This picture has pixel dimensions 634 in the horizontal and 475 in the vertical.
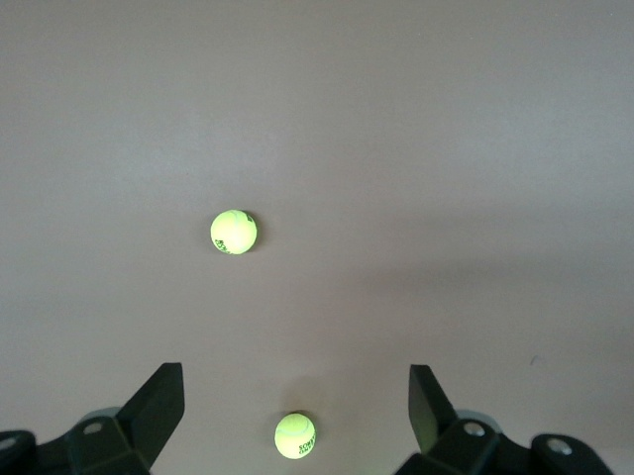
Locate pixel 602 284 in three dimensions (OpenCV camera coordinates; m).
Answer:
(0.471, 0.071, 0.634)

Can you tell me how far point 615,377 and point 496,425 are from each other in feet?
0.719

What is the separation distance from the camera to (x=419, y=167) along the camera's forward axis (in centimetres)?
60.5

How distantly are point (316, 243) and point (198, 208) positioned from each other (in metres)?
0.198

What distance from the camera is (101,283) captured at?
0.636 metres

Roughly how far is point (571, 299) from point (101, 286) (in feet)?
2.578

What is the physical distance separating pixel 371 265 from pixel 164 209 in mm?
347

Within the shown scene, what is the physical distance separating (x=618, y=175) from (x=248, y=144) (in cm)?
59.0

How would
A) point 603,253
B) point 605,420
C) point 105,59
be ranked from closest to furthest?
1. point 105,59
2. point 603,253
3. point 605,420

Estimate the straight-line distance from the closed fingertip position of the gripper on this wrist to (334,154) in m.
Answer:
0.482

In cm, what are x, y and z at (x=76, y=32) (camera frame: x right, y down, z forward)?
(-36.7, -31.7, 57.4)

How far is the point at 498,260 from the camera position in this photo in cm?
62.8

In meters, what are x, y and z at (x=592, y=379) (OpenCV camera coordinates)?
(0.473, 0.239, 0.660)

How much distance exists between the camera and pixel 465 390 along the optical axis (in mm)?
664

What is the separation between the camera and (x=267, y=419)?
67.5cm

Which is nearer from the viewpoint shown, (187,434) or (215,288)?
(215,288)

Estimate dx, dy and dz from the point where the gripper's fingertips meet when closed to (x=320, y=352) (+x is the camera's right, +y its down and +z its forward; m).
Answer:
(0.011, 0.127, 0.490)

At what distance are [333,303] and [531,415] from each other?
407 mm

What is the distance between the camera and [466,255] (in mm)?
627

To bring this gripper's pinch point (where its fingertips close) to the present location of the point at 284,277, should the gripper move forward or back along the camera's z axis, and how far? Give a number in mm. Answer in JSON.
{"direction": "forward", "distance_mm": 469}

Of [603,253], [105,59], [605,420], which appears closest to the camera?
[105,59]

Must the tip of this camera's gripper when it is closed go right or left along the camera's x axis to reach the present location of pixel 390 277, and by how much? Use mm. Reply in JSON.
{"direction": "right", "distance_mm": 127}

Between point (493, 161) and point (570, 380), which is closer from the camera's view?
point (493, 161)

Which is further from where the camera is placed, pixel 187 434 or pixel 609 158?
pixel 187 434

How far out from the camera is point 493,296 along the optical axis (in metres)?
0.637

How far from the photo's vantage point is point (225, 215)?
571 mm

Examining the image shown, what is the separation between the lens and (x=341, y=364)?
2.156 feet
